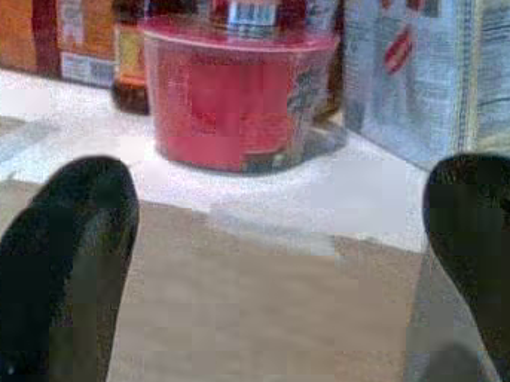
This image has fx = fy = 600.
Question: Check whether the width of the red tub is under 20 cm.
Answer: Yes.

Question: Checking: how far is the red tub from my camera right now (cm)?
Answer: The distance between the camera and the red tub comes out to 35.7 cm.

